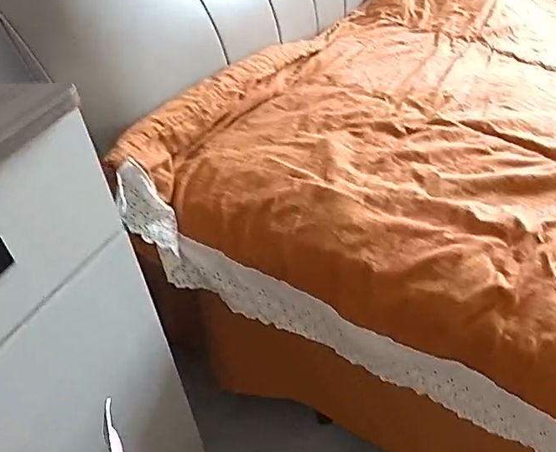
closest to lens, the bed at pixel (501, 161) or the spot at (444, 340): the spot at (444, 340)
